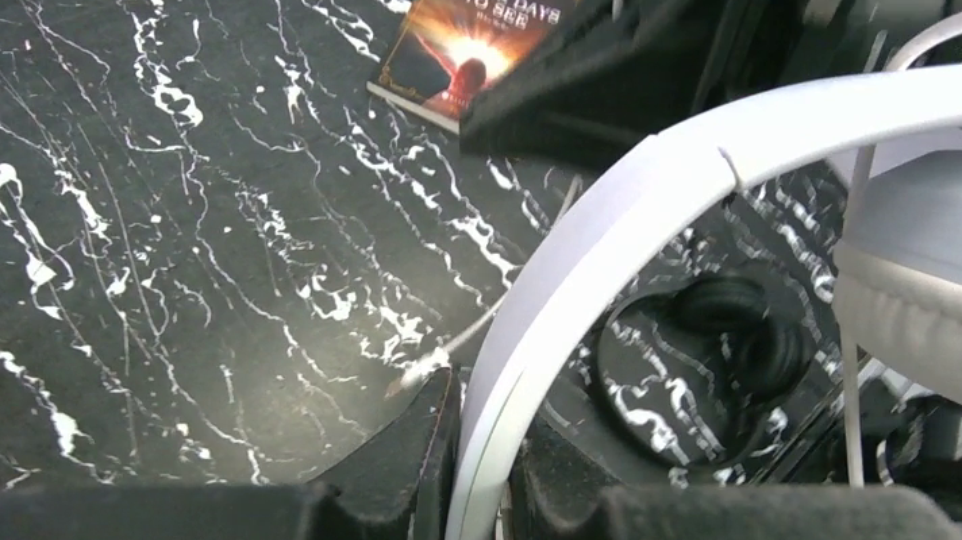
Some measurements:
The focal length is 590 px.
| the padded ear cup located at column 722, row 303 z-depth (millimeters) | 478 |
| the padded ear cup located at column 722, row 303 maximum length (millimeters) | 75 |
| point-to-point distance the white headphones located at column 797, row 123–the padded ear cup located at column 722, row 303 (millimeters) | 437 |
